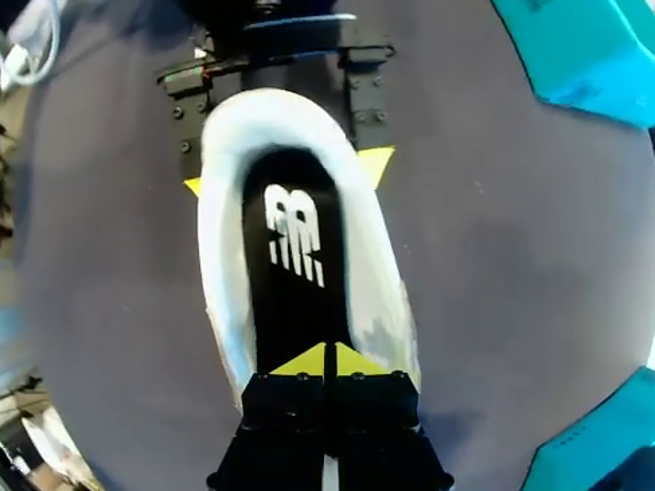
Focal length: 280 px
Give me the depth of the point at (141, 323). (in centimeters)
20.0 centimeters
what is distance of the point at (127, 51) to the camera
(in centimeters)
19.1 centimeters
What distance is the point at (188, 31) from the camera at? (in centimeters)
19.2 centimeters
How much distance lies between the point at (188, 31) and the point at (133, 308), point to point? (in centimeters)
26.4 centimeters
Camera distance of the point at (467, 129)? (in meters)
0.199 meters
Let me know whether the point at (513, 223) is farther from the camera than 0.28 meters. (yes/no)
no
